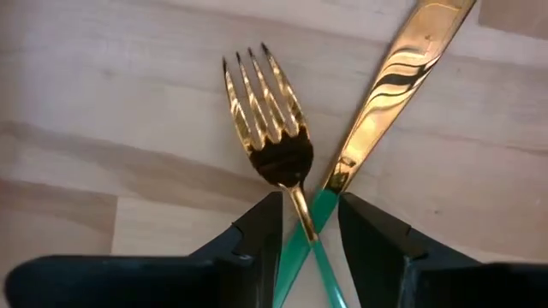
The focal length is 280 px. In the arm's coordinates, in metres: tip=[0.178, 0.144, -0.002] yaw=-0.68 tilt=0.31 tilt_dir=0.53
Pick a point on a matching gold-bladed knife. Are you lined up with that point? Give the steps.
Matching gold-bladed knife: at (390, 89)
Going straight down, the gripper lands at: (302, 205)
Error right in the picture: about 0.034 m
Error up in the picture: about 0.044 m
Picture right, in the arm's axes = (cos(yaw), sin(yaw)) = (cos(-0.68), sin(-0.68)) = (0.778, -0.629)
Picture up, in the arm's axes = (-sin(yaw), cos(yaw)) = (0.629, 0.778)
Move = error right * picture right + error up * picture up = 0.034 * (0.778, -0.629) + 0.044 * (0.629, 0.778) = (0.054, 0.013) m
New position = tip + move = (0.178, 0.144) + (0.054, 0.013) = (0.232, 0.157) m
Length of the move = sqrt(0.054^2 + 0.013^2) = 0.056 m
Lined up (within 0.02 m)? 0.056 >= 0.02, so no
